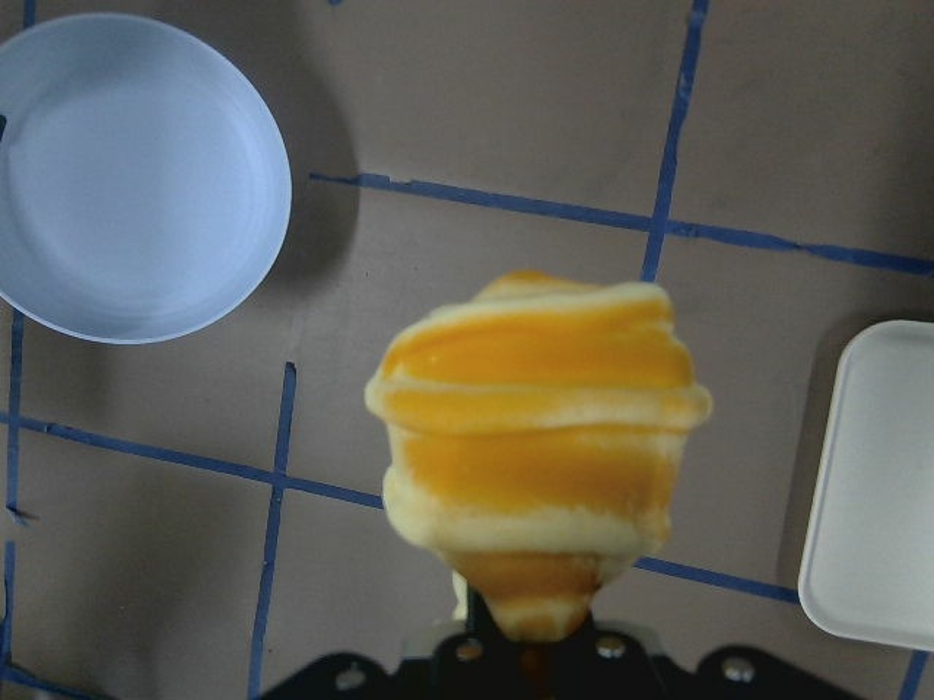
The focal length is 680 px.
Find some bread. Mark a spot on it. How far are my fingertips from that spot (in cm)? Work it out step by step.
Where the fingertips would meet: at (519, 594), depth ~ 16.0 cm
Bread: at (533, 438), depth ~ 12.1 cm
Forward = object depth - fingertip depth = 12.1 - 16.0 = -3.9 cm
Right of the fingertips ~ 0.0 cm
Down from the fingertips ~ -4.2 cm
Distance = sqrt(forward**2 + right**2 + down**2) = sqrt((-3.9)**2 + 0.0**2 + (-4.2)**2) = 5.7 cm
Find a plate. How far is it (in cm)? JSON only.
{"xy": [130, 177], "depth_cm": 51.2}
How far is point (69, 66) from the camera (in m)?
0.483
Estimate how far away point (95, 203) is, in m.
0.515
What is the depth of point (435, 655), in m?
0.114
